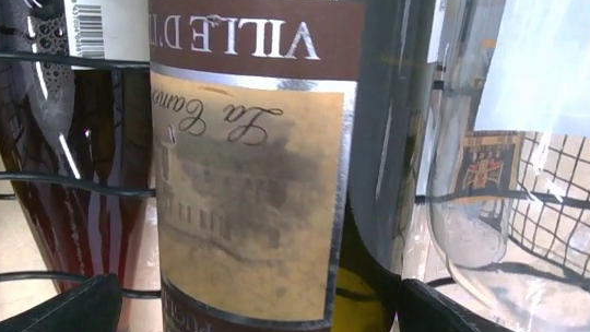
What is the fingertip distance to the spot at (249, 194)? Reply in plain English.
2.0 inches from the fingertips.
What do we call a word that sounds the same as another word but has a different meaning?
A word that sounds the same as another but has a different meaning is called a homophone.
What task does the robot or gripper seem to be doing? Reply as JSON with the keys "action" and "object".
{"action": "grasping or releasing", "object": "glass bottle"}
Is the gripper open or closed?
Open, with its fingers apart around a bottle
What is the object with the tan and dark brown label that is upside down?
A glass wine bottle
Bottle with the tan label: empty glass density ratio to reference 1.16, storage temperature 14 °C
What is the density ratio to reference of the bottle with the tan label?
1.16
